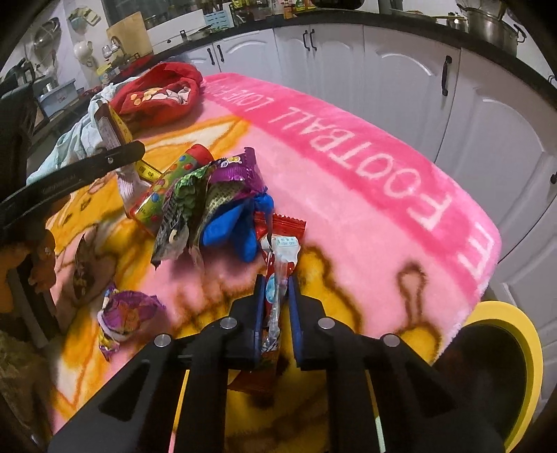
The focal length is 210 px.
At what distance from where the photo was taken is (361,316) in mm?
106

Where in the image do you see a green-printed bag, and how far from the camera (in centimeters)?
[181,209], 11.5 centimeters

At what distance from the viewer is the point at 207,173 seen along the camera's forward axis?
116 mm

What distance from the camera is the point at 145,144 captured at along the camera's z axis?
298 mm

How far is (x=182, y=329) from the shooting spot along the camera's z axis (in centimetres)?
11.7

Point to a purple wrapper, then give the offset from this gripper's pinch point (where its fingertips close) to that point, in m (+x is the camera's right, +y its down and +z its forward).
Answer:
(122, 313), offset (-0.090, 0.012, -0.038)

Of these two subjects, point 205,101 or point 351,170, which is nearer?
point 351,170

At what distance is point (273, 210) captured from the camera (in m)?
0.158

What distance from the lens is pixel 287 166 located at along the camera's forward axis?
0.189m

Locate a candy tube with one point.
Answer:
[167, 188]

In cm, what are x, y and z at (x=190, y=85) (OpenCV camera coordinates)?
(-14.7, -24.7, 28.5)

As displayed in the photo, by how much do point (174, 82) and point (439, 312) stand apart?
1.585 ft

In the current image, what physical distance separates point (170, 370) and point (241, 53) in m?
1.530

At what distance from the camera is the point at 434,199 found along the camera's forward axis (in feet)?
0.465

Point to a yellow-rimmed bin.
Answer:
(515, 348)

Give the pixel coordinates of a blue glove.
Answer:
(233, 230)

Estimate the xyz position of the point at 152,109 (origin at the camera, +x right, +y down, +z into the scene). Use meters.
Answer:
(-0.226, -0.219, 0.296)

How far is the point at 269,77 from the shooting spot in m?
1.207

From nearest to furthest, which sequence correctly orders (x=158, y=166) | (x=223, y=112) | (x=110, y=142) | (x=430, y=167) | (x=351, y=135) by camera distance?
(x=110, y=142) < (x=430, y=167) < (x=351, y=135) < (x=158, y=166) < (x=223, y=112)

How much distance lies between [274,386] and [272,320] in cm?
4.0

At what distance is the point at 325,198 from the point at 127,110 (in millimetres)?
376

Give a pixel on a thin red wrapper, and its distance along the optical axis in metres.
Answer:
[278,251], 0.124 metres

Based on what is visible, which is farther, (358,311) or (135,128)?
(135,128)
